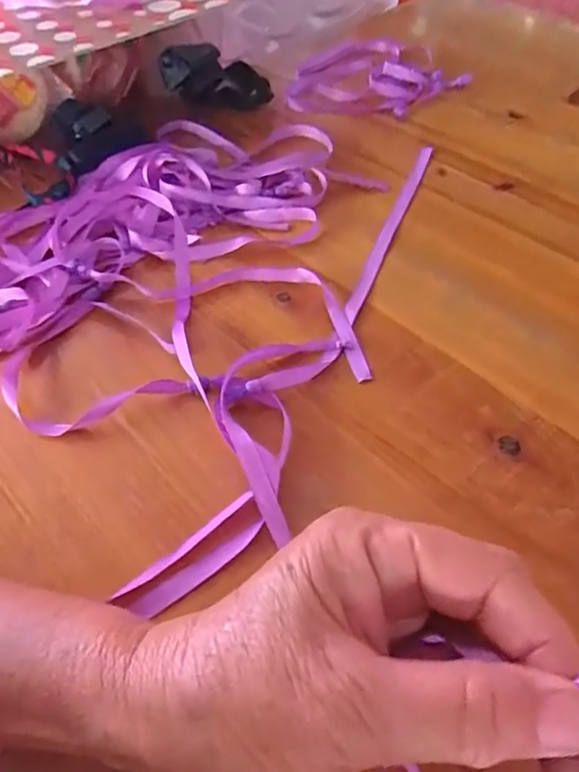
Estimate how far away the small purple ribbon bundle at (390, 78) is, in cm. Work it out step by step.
Edges: (296, 71), (471, 82)
Actual size: about 17.4 cm
Apparent size = sqrt((471 - 296)^2 + (82 - 71)^2) = 175 px
Focal length: about 570 px
Depth = focal length * actual size / apparent size = 570 * 17.4 / 175 = 56.7 cm
